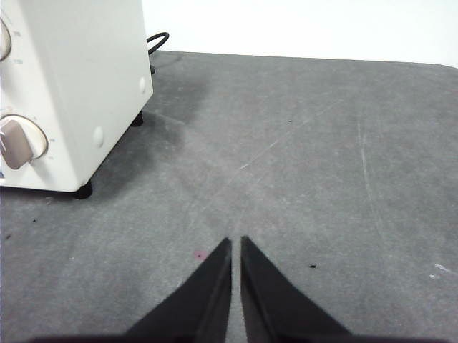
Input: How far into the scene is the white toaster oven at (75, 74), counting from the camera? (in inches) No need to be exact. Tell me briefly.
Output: 10 in or so.
